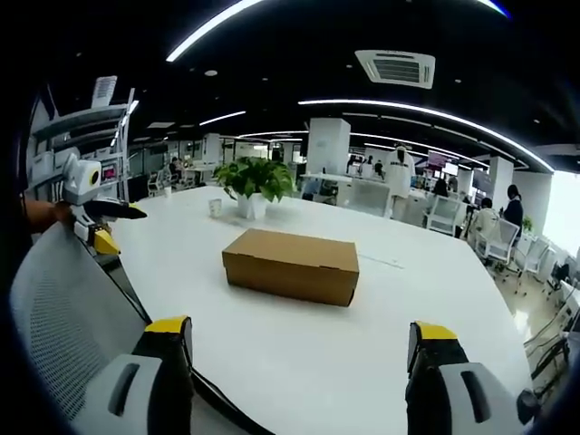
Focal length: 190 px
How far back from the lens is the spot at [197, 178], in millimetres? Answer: 5422
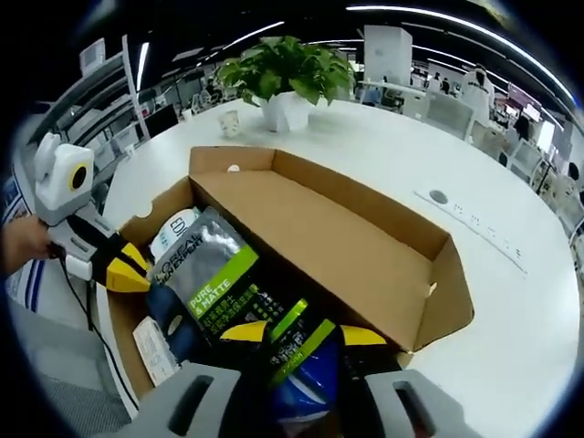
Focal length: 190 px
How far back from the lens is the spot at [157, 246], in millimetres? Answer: 175
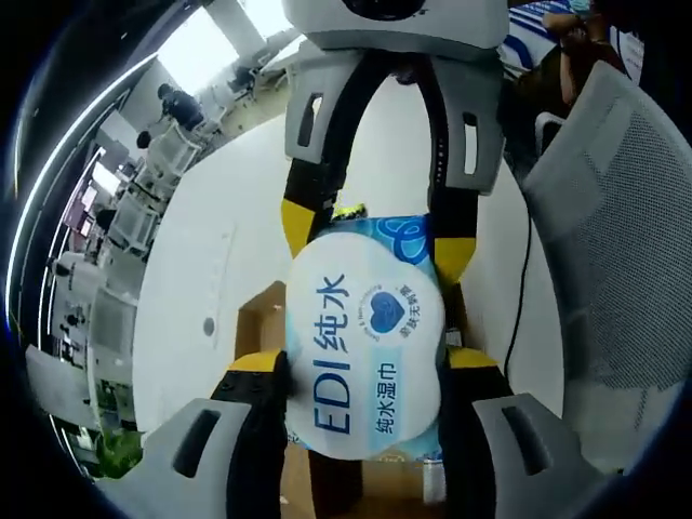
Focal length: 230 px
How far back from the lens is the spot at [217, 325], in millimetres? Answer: 375
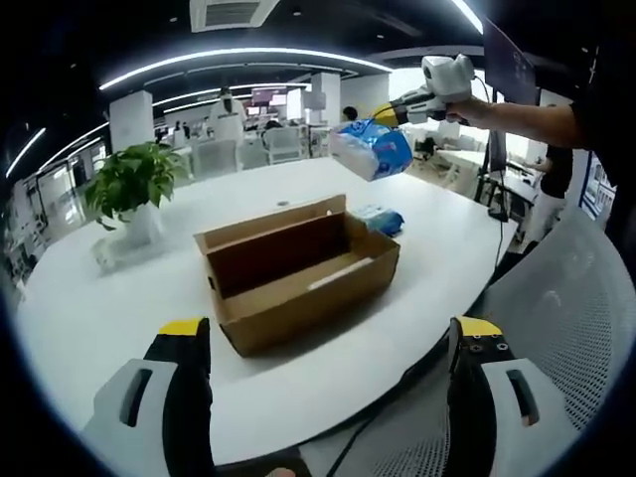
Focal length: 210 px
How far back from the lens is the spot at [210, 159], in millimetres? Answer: 1667
